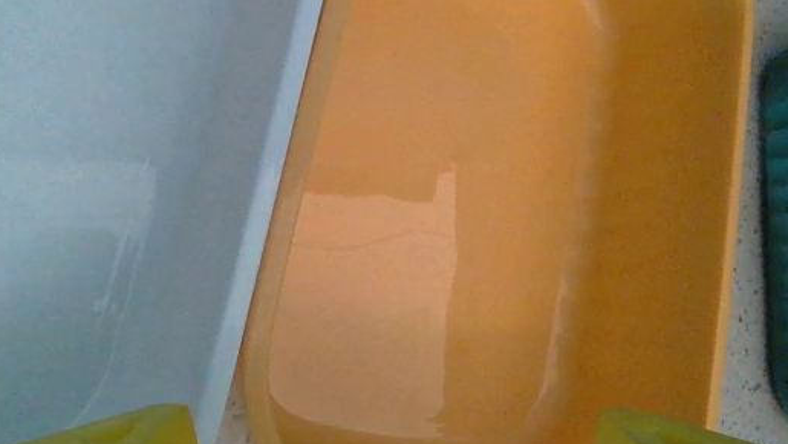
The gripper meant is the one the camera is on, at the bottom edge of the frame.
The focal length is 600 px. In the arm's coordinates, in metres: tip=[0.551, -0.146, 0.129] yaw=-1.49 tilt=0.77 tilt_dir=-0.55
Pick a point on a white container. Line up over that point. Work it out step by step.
White container: pixel (106, 13)
Where the gripper would land: (226, 365)
Gap right in the image ≈ -0.041 m
Gap up in the image ≈ 0.106 m
Image right, in the arm's axes = (cos(yaw), sin(yaw)) = (cos(-1.49), sin(-1.49)) = (0.081, -0.997)
Image up, in the arm's axes = (-sin(yaw), cos(yaw)) = (0.997, 0.081)
Move = gap right × image right + gap up × image up = -0.041 × (0.081, -0.997) + 0.106 × (0.997, 0.081) = (0.102, 0.049) m
Target = tip + move = (0.551, -0.146) + (0.102, 0.049) = (0.653, -0.097) m
Distance to move = √(0.102² + 0.049²) = 0.113 m
Lined up to begin with (within 0.02 m)? 0.113 ≥ 0.02, so no
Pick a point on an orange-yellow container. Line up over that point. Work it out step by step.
Orange-yellow container: pixel (498, 264)
Where the gripper would land: (226, 365)
Gap right in the image ≈ 0.107 m
Gap up in the image ≈ 0.034 m
Image right, in the arm's axes = (cos(yaw), sin(yaw)) = (cos(-1.49), sin(-1.49)) = (0.081, -0.997)
Image up, in the arm's axes = (-sin(yaw), cos(yaw)) = (0.997, 0.081)
Move = gap right × image right + gap up × image up = 0.107 × (0.081, -0.997) + 0.034 × (0.997, 0.081) = (0.043, -0.104) m
Target = tip + move = (0.551, -0.146) + (0.043, -0.104) = (0.594, -0.250) m
Distance to move = √(0.043² + (-0.104)²) = 0.113 m
Lined up to begin with (within 0.02 m)? 0.113 ≥ 0.02, so no
